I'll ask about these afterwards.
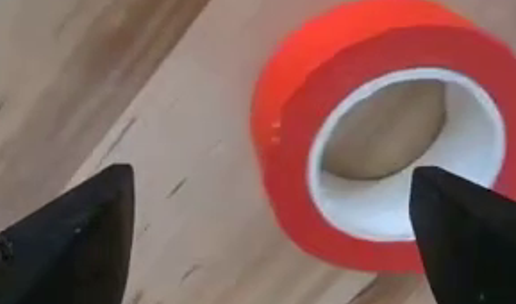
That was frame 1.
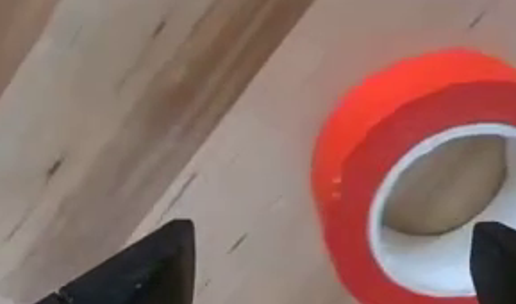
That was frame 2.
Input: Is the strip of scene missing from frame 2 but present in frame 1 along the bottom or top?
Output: bottom
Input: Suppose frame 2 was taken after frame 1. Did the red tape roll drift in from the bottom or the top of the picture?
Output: the top
